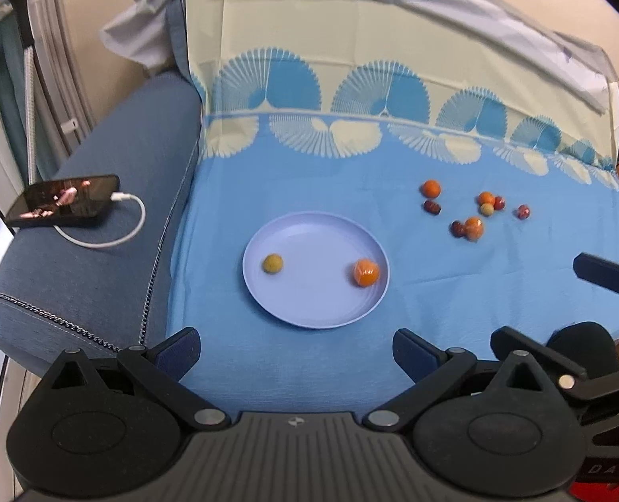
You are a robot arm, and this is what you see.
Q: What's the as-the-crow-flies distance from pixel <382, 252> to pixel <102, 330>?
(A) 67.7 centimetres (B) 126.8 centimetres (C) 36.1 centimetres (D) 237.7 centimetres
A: C
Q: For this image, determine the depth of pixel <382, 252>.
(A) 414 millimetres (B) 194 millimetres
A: A
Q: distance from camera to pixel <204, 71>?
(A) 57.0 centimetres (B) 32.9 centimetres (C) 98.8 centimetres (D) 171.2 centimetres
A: A
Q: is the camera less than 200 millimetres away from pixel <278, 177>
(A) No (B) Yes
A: A
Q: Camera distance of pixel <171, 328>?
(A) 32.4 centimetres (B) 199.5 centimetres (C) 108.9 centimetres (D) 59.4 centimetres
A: A
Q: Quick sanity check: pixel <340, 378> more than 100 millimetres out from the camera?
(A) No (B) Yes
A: B
